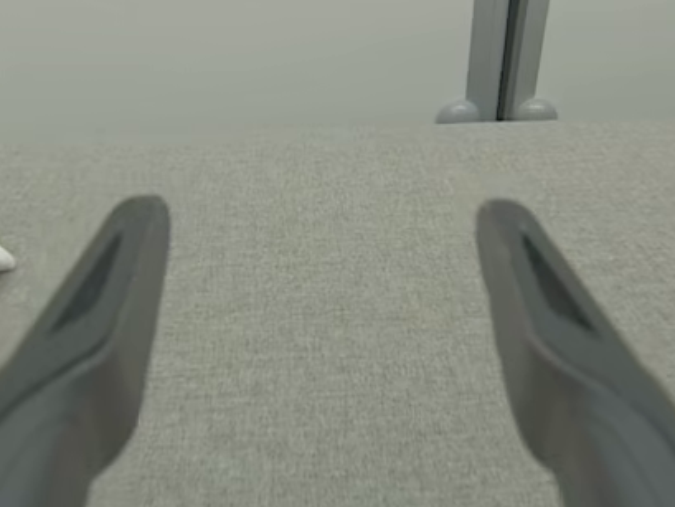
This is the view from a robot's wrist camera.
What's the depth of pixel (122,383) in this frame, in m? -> Approx. 0.085 metres
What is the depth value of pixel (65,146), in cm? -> Approx. 41.8 centimetres
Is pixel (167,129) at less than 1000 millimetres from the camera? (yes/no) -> Yes
